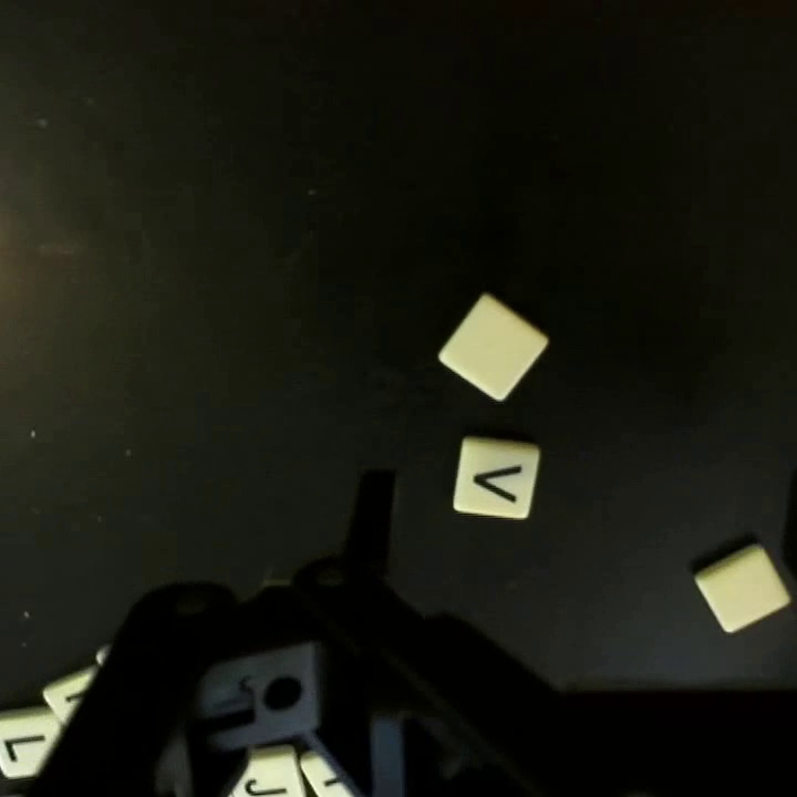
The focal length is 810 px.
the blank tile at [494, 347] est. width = 19 mm
